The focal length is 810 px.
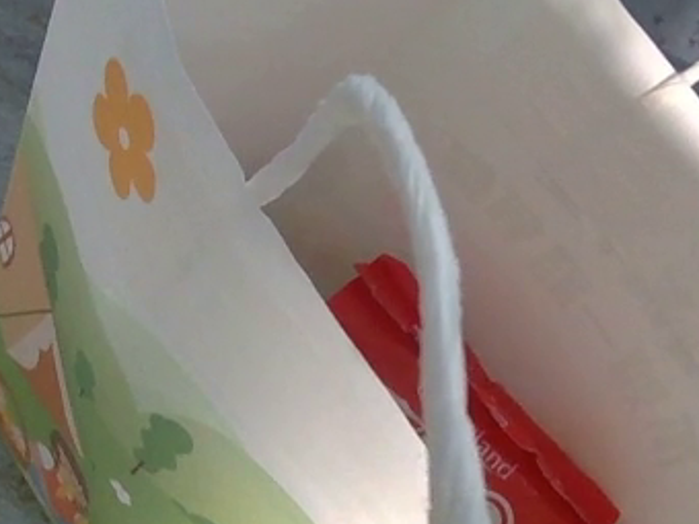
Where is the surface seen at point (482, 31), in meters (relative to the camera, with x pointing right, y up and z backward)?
(0.037, 0.064, -0.225)

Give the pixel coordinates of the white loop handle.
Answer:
(436, 438)

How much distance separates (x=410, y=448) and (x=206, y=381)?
0.042 m

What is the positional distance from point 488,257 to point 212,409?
153mm

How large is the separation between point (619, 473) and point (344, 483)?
186 mm

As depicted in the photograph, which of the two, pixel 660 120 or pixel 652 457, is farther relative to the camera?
pixel 652 457

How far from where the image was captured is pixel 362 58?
21.4cm

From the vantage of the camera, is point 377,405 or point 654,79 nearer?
point 377,405

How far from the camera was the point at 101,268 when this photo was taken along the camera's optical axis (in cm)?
16.3

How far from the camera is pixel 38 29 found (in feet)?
1.468

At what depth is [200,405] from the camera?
0.495ft

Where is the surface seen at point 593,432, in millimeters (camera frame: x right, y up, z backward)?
(90, -63, -287)

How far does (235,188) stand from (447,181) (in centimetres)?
14.9

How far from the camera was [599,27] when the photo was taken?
21.6 cm

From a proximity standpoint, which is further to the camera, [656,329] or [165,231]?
[656,329]

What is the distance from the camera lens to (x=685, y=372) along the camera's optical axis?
0.847ft

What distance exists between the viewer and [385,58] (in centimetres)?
22.1

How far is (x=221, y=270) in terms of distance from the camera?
5.27 inches
